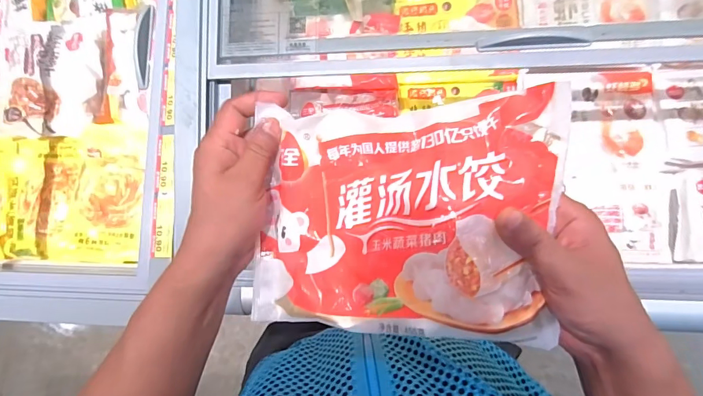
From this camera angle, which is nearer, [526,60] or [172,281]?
[172,281]

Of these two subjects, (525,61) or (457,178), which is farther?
(525,61)

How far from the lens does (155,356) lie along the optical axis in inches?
11.61

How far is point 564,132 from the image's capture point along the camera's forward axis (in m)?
0.276

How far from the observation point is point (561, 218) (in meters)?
0.290

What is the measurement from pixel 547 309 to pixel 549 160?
10.5cm

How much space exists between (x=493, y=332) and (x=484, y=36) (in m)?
0.445

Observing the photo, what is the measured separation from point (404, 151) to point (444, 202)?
0.051 m

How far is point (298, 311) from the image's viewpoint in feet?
1.096

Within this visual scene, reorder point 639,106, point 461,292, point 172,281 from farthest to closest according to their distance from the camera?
point 639,106 > point 172,281 > point 461,292

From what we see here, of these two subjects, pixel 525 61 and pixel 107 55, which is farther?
pixel 107 55

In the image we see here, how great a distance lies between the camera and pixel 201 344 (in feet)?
1.077

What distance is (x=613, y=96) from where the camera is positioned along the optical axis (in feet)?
2.747

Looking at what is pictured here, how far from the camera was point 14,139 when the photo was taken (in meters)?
0.919

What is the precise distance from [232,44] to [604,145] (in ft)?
2.423

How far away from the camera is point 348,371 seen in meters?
0.324

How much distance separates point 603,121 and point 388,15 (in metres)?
0.504

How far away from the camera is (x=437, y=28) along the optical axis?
92.0 cm

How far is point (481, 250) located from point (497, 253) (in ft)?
0.038

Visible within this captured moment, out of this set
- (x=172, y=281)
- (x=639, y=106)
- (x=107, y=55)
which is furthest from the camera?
(x=107, y=55)

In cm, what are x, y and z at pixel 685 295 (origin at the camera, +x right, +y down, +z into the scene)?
(45.4, 13.2, 55.0)

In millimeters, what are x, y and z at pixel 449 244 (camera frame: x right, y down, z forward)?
(67, 31, 276)

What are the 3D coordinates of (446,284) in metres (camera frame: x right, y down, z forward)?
(0.066, 0.060, 0.281)
